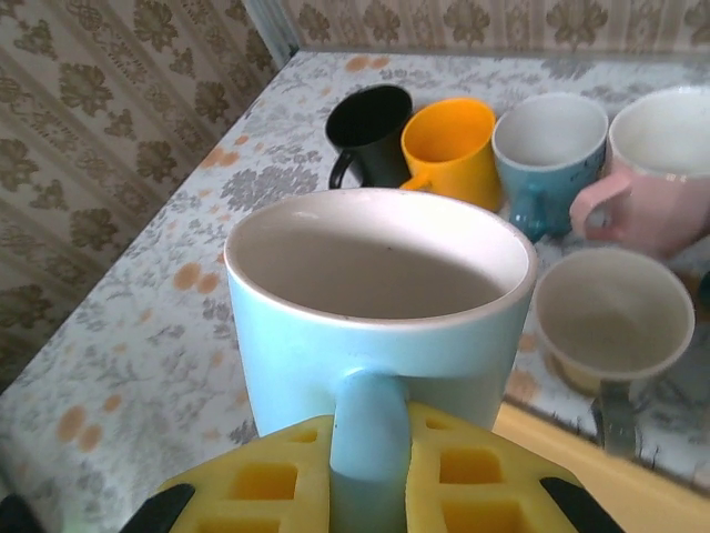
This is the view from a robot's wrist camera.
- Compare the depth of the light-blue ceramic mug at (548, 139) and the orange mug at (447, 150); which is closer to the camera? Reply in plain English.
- The light-blue ceramic mug, I think.
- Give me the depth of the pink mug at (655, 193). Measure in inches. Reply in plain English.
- 10.9 inches from the camera.
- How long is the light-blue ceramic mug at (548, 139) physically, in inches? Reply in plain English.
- Estimated 4.6 inches.
